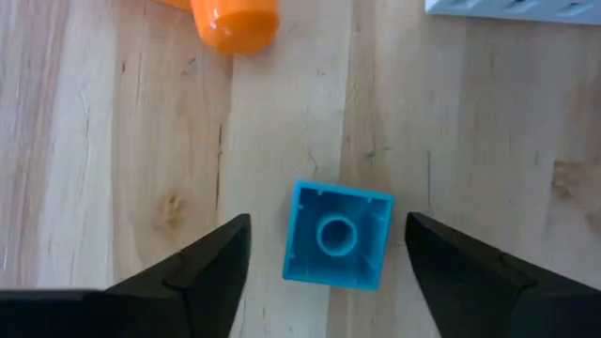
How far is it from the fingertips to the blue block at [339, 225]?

5 mm

